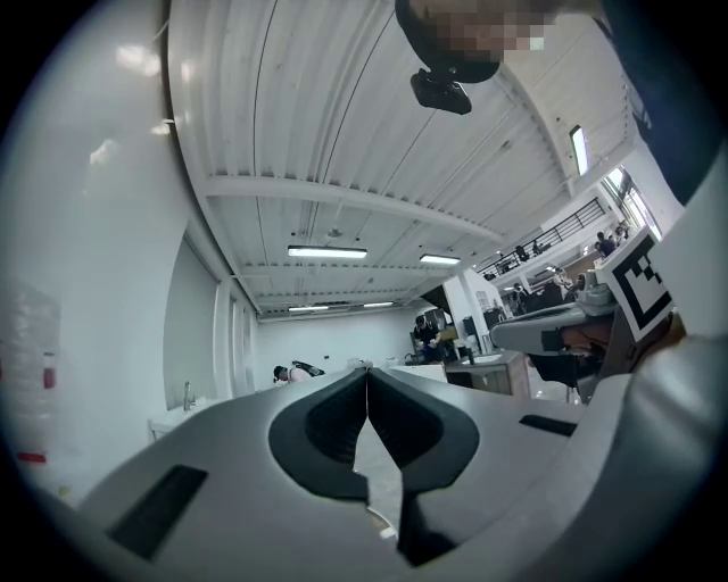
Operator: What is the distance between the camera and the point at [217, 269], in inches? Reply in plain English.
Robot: From where the picture was taken, the point at [217, 269] is about 91.6 in away.
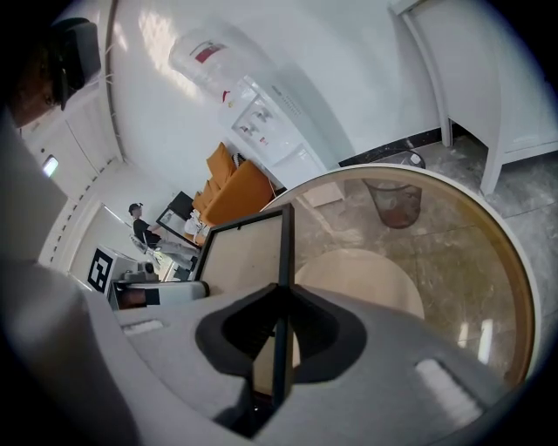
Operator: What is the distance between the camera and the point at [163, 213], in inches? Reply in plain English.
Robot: From where the picture was taken, the point at [163, 213] is about 69.7 in away.
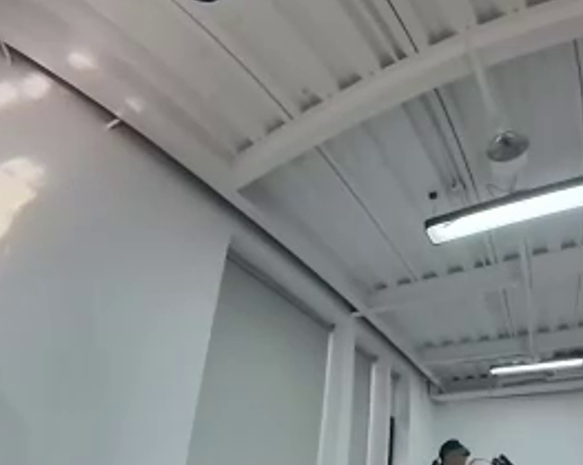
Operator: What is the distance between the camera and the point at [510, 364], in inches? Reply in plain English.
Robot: From where the picture was taken, the point at [510, 364] is about 151.0 in away.
